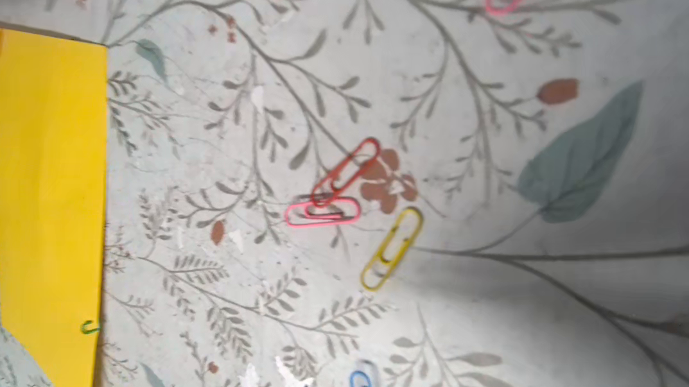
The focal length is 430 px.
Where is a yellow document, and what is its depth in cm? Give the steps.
Pixel: (39, 76)
Endpoints: (39, 34), (44, 370)
Span in the image = sqrt((44 - 39)^2 + (370 - 34)^2) = 336 px
Real span: about 20.5 cm
Depth = focal length * real span / span in the image = 430 * 20.5 / 336 = 26.2 cm
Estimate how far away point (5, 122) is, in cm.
28.0
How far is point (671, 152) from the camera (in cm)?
9.2
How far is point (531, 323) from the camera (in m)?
0.114
